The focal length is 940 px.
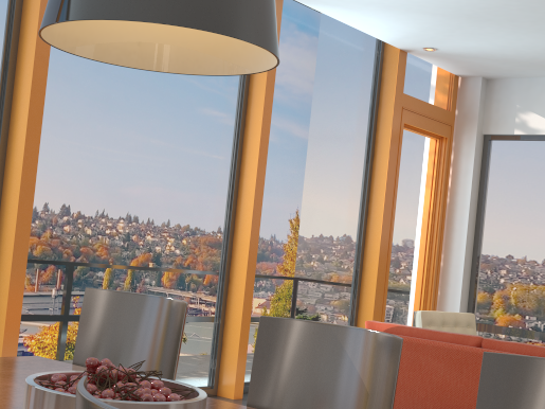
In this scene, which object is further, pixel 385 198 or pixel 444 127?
pixel 444 127

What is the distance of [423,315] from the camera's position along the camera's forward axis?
7005 mm

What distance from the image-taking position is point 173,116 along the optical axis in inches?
264

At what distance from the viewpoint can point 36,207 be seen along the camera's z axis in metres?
5.77

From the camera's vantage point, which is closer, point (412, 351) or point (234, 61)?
point (234, 61)

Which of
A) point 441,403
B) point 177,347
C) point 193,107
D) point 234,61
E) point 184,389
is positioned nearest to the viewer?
point 184,389

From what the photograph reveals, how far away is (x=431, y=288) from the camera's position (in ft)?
31.7

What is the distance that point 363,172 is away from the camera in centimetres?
881

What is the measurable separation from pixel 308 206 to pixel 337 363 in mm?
5434

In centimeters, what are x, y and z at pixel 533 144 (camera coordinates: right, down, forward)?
(262, -60, 956)

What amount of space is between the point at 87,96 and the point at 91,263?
1.09 m

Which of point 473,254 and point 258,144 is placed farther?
point 473,254

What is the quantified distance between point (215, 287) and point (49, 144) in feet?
6.40

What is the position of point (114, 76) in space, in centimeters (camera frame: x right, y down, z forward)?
(-105, -85, 624)

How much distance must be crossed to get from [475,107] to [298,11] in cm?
272

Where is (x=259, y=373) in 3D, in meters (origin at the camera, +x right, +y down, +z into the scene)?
(-0.04, 0.49, 2.74)

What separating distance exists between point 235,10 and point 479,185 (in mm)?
8124

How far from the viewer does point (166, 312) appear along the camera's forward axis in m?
3.14

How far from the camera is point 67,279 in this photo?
599 cm

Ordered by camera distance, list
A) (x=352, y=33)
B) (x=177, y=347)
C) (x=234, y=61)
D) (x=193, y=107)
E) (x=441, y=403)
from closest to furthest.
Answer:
1. (x=234, y=61)
2. (x=177, y=347)
3. (x=441, y=403)
4. (x=193, y=107)
5. (x=352, y=33)

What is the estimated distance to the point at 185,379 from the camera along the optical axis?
6.96 meters

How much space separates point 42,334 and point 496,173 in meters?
5.53

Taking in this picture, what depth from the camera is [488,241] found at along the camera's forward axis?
9.74m
